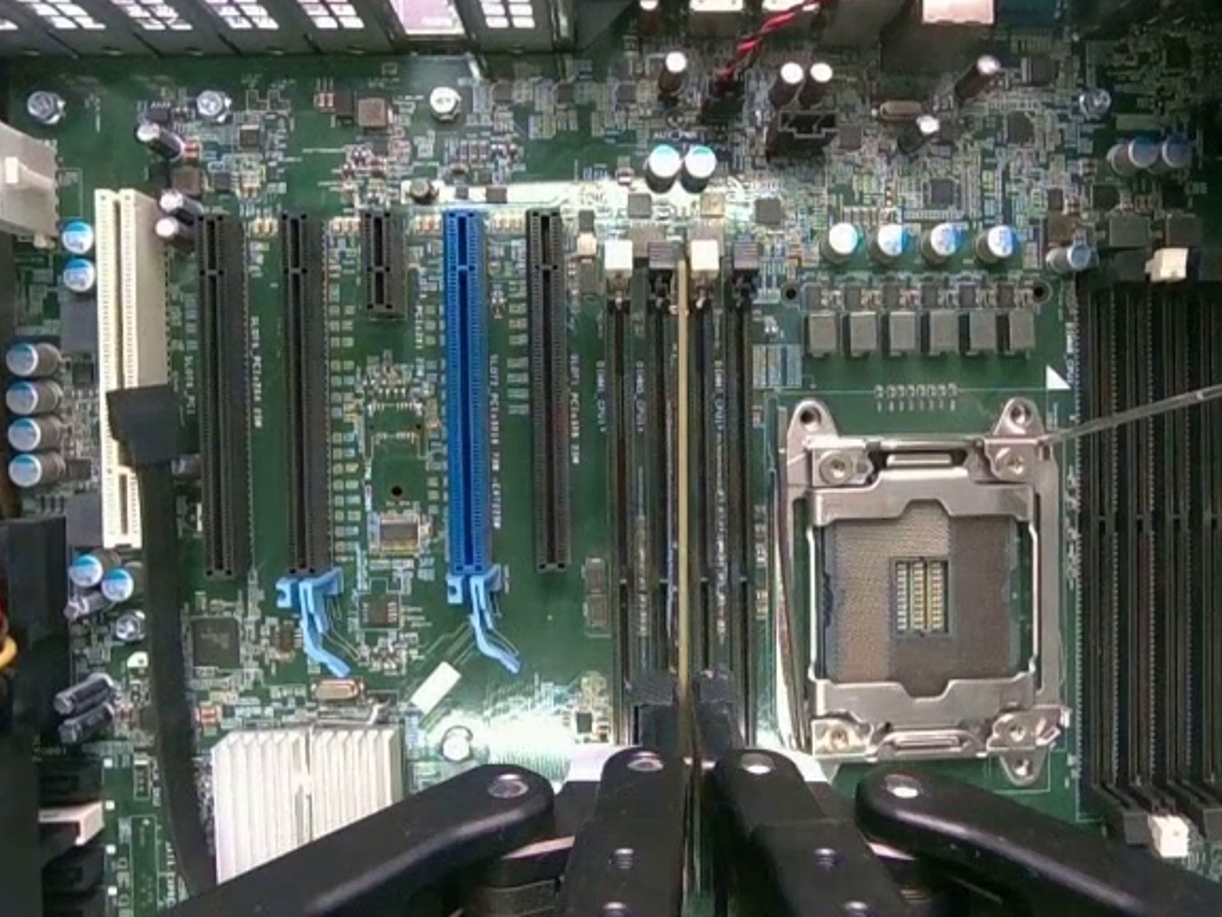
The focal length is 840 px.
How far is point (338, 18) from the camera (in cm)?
19.4
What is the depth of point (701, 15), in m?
0.203
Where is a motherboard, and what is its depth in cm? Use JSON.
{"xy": [592, 374], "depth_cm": 21.5}
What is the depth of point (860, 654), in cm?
21.6
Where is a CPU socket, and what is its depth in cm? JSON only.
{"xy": [923, 535], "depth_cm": 21.6}
